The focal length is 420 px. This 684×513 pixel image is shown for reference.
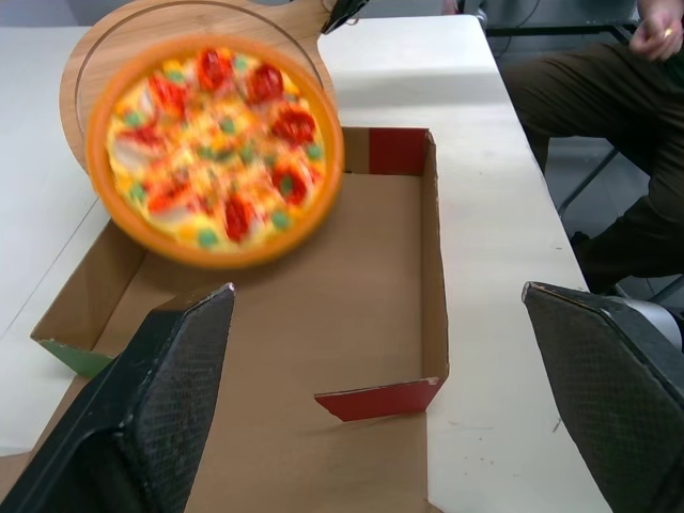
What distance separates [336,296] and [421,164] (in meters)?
0.145

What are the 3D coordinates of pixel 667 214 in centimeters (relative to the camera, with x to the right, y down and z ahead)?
(62.6, -7.9, 80.1)

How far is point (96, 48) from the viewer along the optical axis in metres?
0.303

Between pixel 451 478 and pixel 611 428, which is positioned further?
pixel 451 478

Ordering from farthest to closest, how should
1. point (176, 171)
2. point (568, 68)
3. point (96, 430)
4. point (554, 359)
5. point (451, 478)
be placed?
point (568, 68)
point (176, 171)
point (451, 478)
point (554, 359)
point (96, 430)

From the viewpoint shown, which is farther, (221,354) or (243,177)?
(243,177)

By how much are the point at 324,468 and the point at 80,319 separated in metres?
0.166

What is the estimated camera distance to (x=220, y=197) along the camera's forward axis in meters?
0.274

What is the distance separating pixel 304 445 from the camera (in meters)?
0.217

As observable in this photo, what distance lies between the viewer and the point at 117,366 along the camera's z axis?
0.064 metres

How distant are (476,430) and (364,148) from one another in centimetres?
22.5

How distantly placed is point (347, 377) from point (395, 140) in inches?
7.64

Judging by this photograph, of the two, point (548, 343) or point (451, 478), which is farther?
point (451, 478)

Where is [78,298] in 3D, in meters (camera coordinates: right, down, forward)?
(-0.157, 0.026, 0.247)

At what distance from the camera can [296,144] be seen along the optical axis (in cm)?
29.5

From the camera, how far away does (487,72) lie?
500mm

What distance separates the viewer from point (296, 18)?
1.098ft

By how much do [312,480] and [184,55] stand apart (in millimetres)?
277

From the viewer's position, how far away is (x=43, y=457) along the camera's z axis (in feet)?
0.177

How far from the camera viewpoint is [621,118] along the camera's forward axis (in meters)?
0.934

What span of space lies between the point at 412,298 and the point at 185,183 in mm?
165

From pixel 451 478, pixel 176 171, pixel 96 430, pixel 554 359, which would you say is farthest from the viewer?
pixel 176 171

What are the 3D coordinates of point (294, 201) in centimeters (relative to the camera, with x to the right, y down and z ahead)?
(-3.2, -3.6, 28.2)
